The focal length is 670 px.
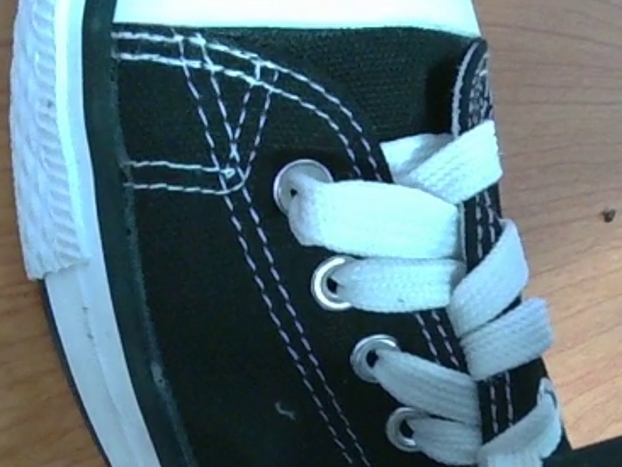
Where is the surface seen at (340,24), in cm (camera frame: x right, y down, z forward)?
(0.5, -3.2, 10.7)

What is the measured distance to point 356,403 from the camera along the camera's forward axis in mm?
114

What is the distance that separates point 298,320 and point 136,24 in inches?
1.92

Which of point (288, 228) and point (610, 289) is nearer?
point (288, 228)

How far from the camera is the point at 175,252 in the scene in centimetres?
9.9

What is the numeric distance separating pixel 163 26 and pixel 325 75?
2.4cm

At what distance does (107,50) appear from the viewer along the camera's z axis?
9.7cm

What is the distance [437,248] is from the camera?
10.8 cm

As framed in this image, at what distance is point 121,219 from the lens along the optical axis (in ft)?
0.320

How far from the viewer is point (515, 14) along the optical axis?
7.98 inches

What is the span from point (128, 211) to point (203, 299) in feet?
0.054

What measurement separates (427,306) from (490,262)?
1.3 centimetres

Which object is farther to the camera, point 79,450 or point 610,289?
point 610,289

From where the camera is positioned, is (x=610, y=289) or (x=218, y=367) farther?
(x=610, y=289)

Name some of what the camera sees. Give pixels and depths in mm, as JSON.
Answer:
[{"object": "top eyelets", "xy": [405, 430], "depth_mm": 117}]

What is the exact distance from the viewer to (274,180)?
0.104m

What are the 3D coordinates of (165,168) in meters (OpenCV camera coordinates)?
(-0.020, -0.009, 0.098)

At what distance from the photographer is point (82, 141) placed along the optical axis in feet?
0.320
